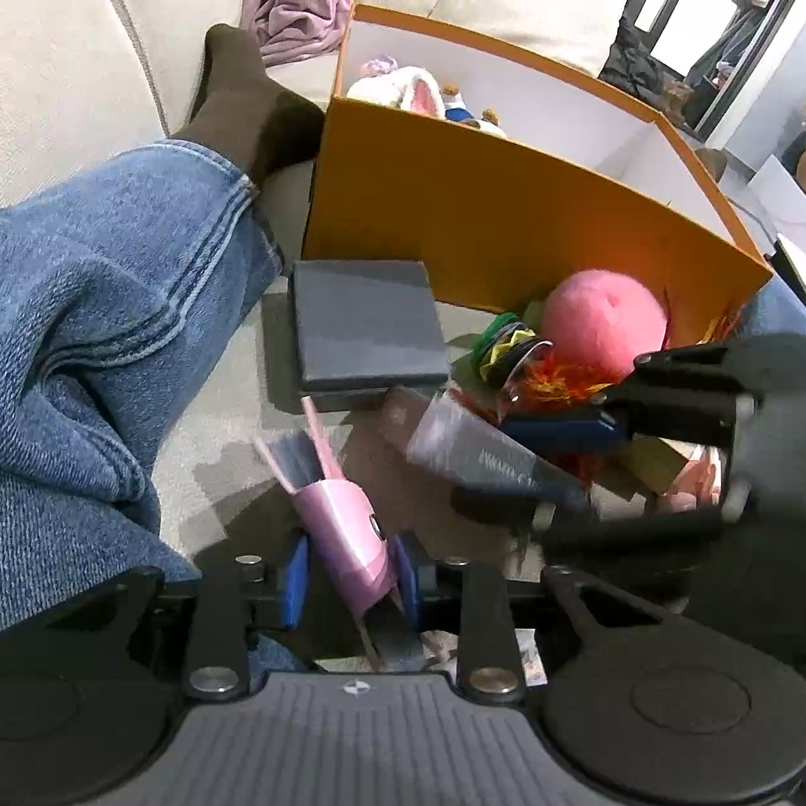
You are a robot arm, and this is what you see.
Q1. Which has the lower depth value, the orange box near [480, 211] or the dark sock near [238, 96]?
(A) the orange box
(B) the dark sock
A1. (A) the orange box

Q2. Test: the grey square box near [365, 326] width greater than 40 millimeters?
(A) Yes
(B) No
A2. (A) Yes

Q3. Camera distance of the pink plush ball near [605, 320]?
(A) 215 millimeters
(B) 119 millimeters
A3. (A) 215 millimeters

Q4. Say the depth of the green lid near [488, 337].
(A) 247 millimeters
(B) 487 millimeters
A4. (A) 247 millimeters

Q5. Please tell me the depth of the pink brush near [346, 521] as seen from the camera.
(A) 68 millimeters
(B) 141 millimeters
A5. (B) 141 millimeters

